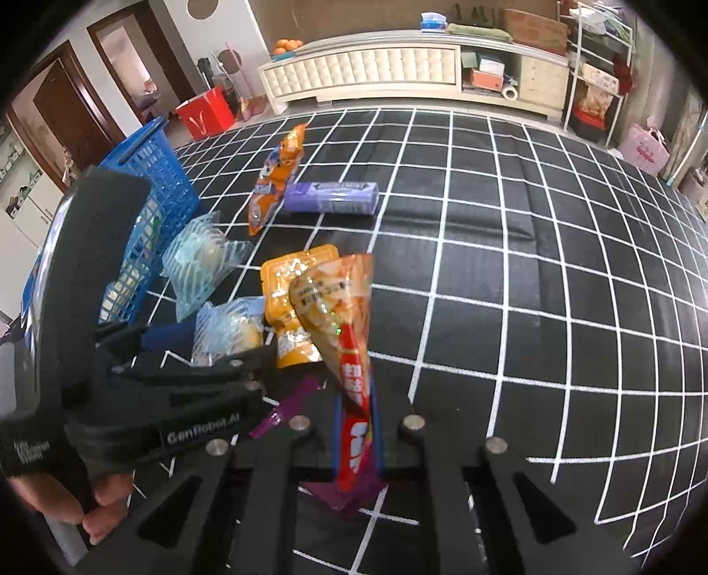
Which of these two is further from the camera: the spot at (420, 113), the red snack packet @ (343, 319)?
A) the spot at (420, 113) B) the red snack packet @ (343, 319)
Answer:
A
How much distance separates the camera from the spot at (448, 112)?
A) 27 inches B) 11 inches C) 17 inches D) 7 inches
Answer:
B
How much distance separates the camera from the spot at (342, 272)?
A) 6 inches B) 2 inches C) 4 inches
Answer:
C
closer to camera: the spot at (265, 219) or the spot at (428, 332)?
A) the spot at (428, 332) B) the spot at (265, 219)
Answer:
A
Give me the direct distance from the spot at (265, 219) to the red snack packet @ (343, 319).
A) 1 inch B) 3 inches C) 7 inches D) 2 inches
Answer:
C
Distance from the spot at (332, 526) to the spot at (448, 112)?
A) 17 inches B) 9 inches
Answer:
A
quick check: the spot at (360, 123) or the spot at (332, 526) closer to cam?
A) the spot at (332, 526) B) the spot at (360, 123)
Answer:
A
